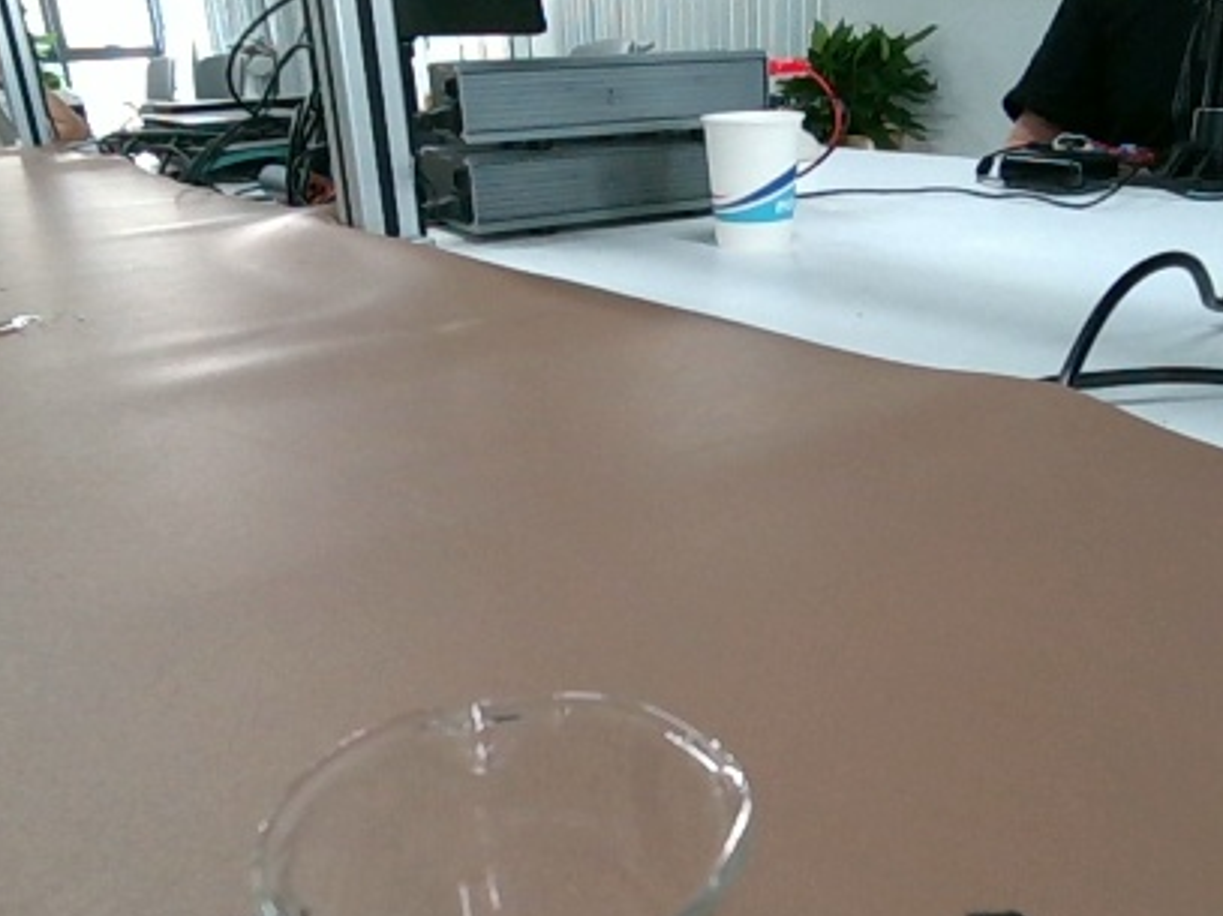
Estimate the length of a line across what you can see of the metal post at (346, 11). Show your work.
True span ≈ 5.0 cm
Opposite edges: (307, 15), (391, 8)
Apparent span = √((391 - 307)² + (15 - 8)²) = 84 px
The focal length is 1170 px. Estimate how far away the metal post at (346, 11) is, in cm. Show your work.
Depth = focal length · true span / apparent span = 1170 · 5.0 / 84 = 69.6 cm
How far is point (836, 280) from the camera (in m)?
0.676
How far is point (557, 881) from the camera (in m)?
0.179
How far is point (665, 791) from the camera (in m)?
0.197
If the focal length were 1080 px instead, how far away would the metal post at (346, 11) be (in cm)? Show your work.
Depth = focal length · true span / apparent span = 1080 · 5.0 / 84 = 64.3 cm
